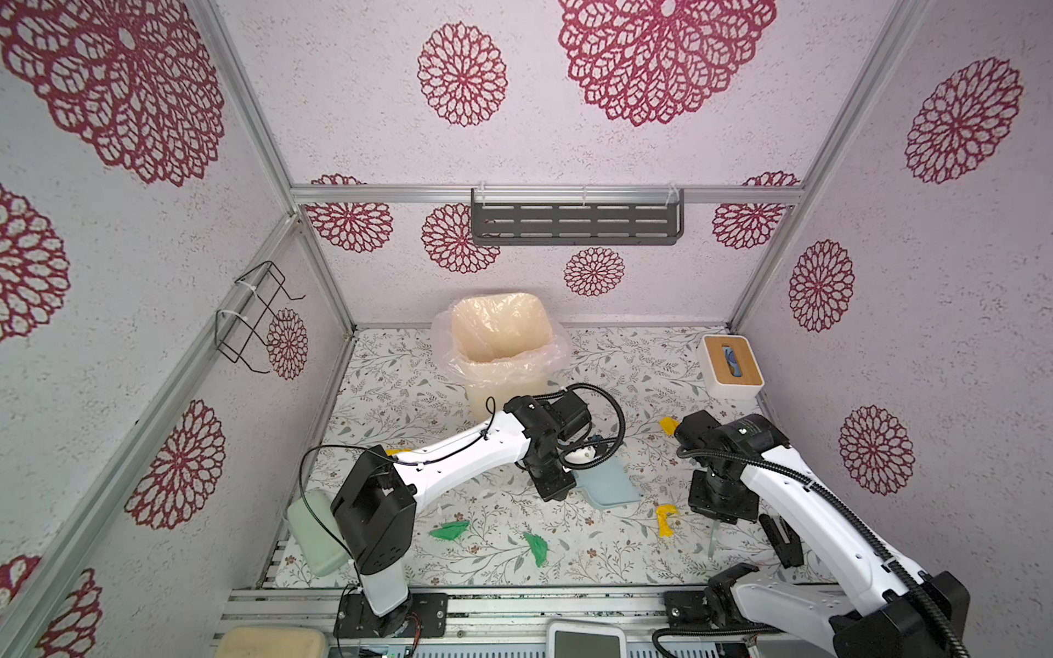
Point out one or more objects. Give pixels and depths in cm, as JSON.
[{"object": "cream sponge block", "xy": [306, 641], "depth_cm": 69.9}, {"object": "white digital clock", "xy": [566, 638], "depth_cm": 70.0}]
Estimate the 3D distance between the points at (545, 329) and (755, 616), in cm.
60.6
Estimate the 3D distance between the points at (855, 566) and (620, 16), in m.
0.881
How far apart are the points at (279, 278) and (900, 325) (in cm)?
121.1
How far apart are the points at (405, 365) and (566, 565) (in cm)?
66.3
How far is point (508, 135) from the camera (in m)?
0.854
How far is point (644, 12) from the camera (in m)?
0.708
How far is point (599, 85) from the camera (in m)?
0.791
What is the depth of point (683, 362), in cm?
115.6
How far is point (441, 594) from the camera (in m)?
0.779
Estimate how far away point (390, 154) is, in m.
0.885
